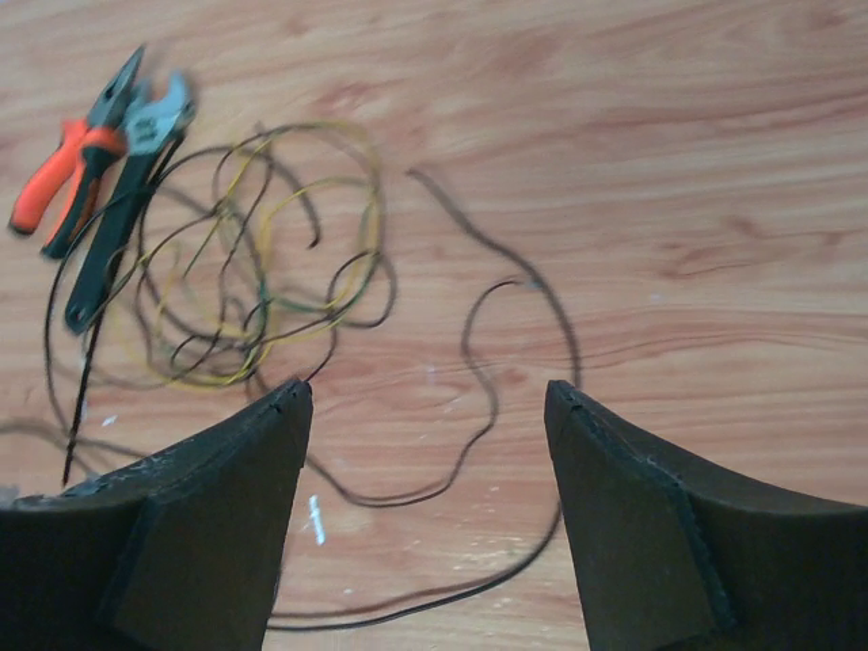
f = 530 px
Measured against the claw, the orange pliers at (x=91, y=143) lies left.
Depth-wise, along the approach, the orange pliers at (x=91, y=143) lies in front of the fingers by 24.1 centimeters.
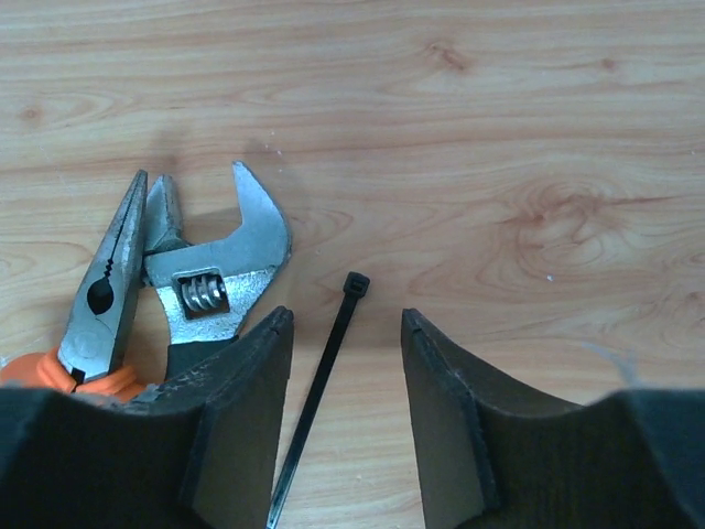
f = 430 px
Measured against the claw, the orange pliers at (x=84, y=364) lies left.
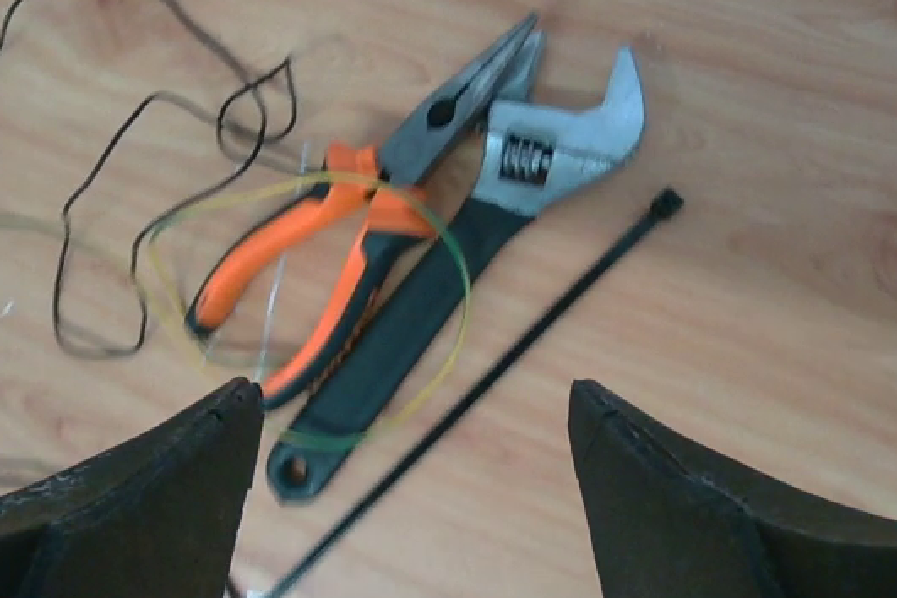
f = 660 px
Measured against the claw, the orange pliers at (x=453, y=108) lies right.
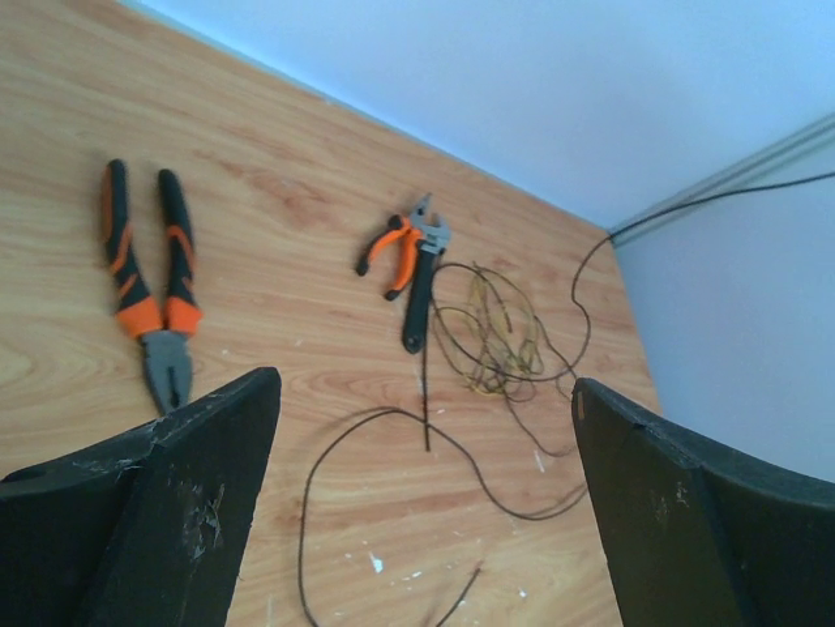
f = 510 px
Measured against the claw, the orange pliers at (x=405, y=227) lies left.
